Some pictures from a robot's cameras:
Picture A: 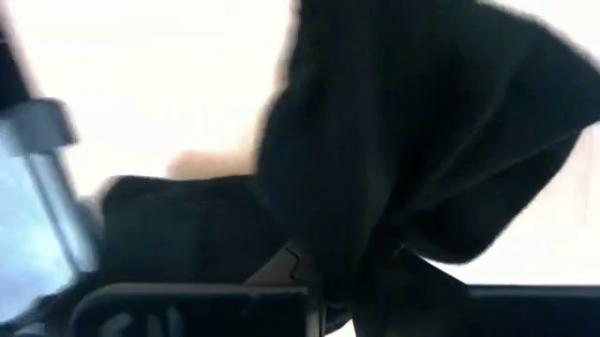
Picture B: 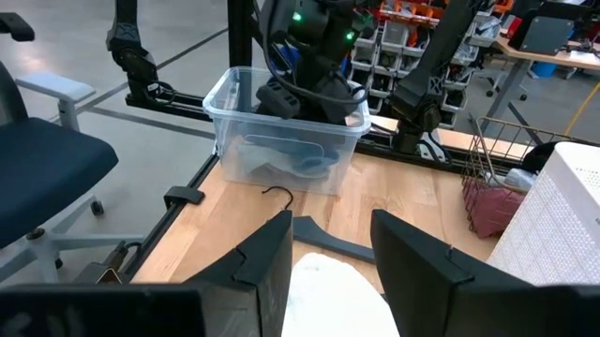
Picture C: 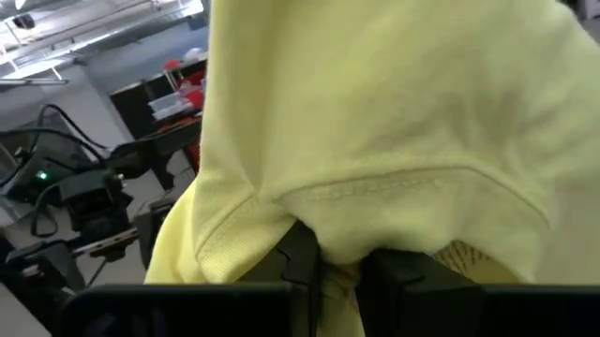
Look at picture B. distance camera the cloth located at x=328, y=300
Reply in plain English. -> Looks like 266 mm.
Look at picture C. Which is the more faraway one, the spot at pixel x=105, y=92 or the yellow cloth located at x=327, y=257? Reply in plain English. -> That's the spot at pixel x=105, y=92.
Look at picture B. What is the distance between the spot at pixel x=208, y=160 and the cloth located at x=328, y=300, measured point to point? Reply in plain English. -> roughly 415 mm
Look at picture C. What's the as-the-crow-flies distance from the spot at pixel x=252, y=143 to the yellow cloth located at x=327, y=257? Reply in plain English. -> Somewhere around 39 mm.
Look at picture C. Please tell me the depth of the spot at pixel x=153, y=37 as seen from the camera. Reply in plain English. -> The camera is 3978 mm from the spot at pixel x=153, y=37.
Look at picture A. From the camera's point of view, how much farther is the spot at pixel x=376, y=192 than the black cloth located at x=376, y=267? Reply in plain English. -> It's 37 mm deeper.
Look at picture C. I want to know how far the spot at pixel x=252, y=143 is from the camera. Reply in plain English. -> Looks like 89 mm.
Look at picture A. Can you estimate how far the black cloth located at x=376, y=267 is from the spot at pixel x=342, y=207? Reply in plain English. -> The distance is about 39 mm.
